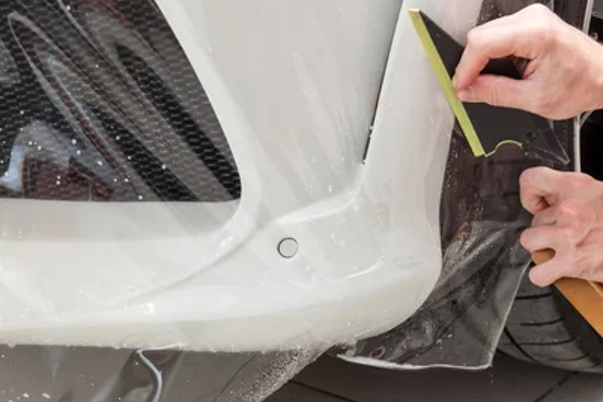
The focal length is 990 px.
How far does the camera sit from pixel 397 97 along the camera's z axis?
0.87m

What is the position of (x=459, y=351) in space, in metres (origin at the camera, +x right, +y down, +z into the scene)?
(0.18, 0.17, 1.10)

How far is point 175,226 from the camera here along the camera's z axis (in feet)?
2.99

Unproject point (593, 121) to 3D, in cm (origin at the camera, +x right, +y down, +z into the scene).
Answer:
(42, -11, 139)

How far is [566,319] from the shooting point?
3.98ft

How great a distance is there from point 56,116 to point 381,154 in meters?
0.30

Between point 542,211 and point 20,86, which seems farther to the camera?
point 542,211

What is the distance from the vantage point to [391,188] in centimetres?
89

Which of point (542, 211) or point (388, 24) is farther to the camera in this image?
point (542, 211)

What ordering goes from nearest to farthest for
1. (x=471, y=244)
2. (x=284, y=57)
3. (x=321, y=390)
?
(x=284, y=57) → (x=471, y=244) → (x=321, y=390)

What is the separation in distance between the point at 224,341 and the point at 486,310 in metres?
0.33

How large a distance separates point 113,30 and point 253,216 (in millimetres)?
202

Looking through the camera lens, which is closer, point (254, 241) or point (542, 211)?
point (254, 241)

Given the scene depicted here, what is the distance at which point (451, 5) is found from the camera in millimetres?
866

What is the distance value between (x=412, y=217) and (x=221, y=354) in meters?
0.22

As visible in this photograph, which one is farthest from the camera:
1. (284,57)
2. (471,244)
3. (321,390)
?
(321,390)

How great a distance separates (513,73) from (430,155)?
0.40 feet

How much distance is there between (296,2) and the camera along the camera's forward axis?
2.77 feet

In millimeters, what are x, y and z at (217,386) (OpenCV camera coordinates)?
(-80, 177, 954)

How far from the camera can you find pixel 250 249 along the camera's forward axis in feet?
2.90

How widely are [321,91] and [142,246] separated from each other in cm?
21

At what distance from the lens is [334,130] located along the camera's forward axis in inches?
34.8

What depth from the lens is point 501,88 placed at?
2.96ft
